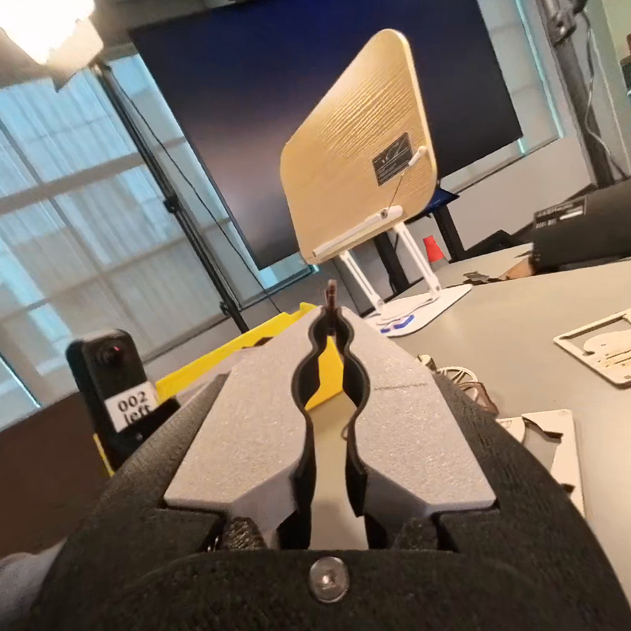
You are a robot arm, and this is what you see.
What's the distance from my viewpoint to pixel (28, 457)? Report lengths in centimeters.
205.6 cm
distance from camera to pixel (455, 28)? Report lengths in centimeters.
179.8 cm
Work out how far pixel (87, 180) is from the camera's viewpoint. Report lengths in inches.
102.8 in
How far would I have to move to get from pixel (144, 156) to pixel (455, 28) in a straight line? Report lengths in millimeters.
1765 mm
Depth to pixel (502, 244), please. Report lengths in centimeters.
197.0 cm
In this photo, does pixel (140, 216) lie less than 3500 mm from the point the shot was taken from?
Yes
